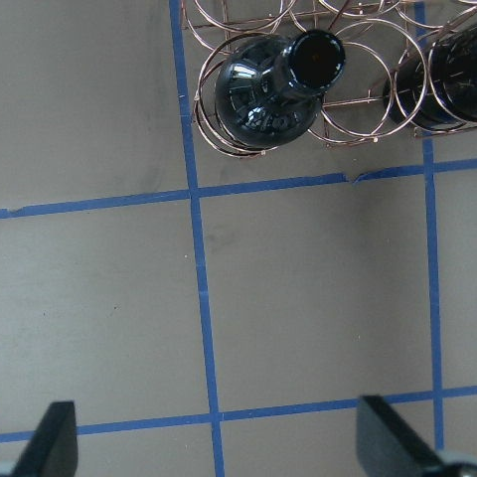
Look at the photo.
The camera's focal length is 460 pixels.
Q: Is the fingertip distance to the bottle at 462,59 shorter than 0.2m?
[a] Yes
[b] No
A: b
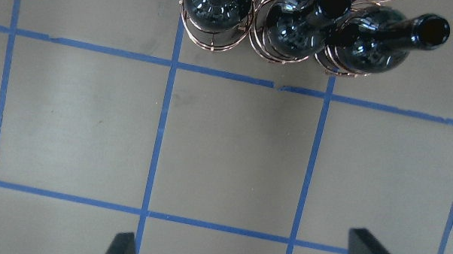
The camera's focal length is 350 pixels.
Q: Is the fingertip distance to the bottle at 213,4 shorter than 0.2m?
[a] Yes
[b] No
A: b
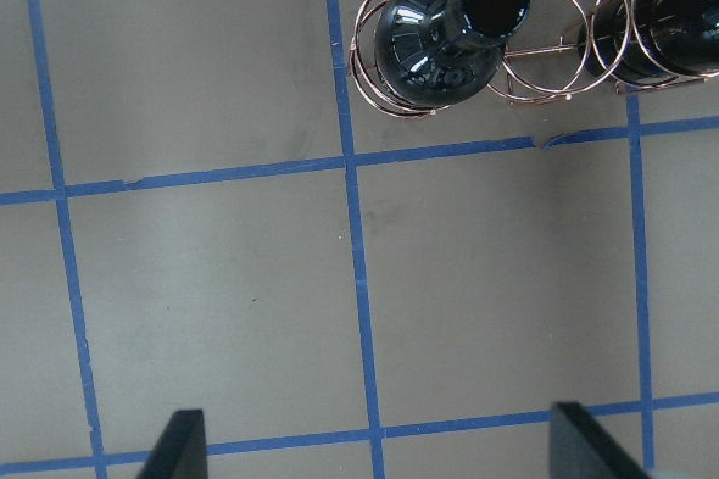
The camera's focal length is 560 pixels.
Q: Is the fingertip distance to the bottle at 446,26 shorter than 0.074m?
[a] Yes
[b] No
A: b
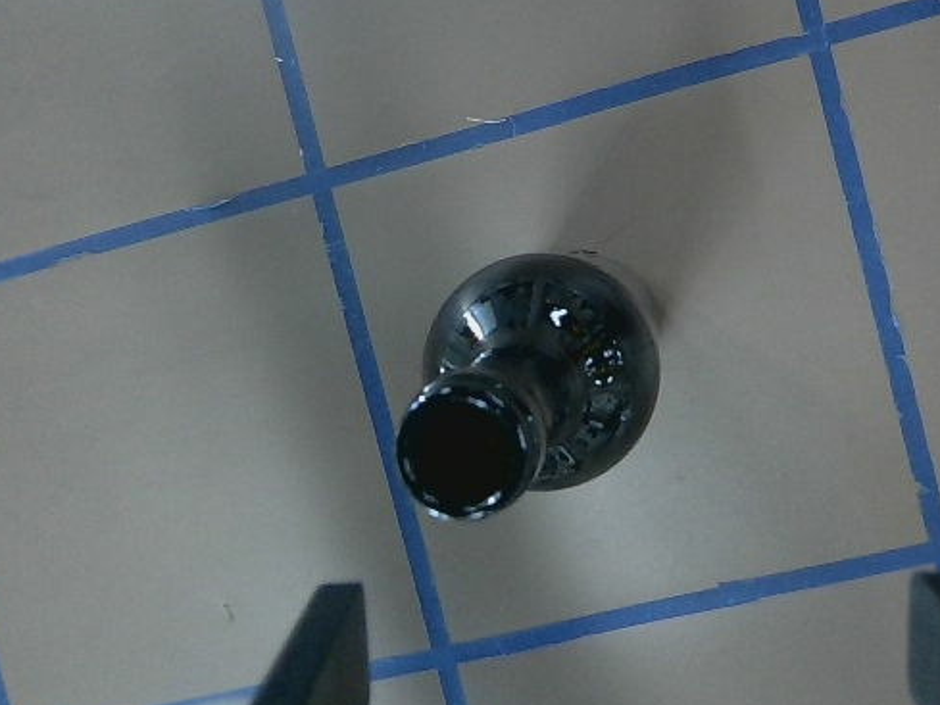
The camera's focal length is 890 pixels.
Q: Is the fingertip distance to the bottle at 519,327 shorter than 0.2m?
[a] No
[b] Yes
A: b
